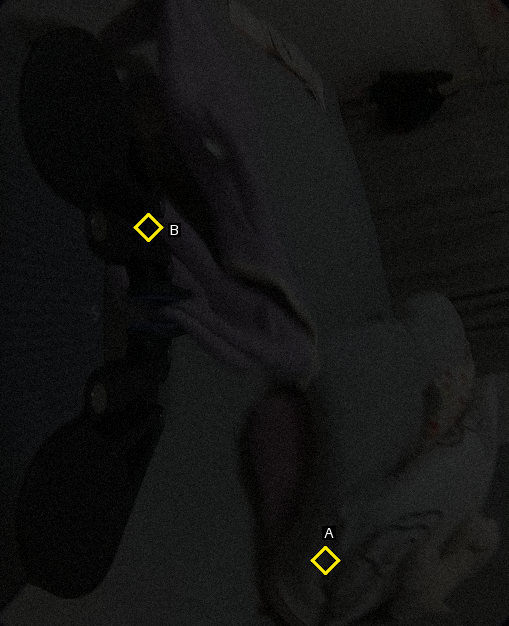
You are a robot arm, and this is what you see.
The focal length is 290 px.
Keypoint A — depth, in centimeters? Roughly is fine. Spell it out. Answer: Thirty centimetres
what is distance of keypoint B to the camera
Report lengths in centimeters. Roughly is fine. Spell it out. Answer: Eight centimetres
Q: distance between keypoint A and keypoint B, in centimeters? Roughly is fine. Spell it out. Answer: Forty-six centimetres
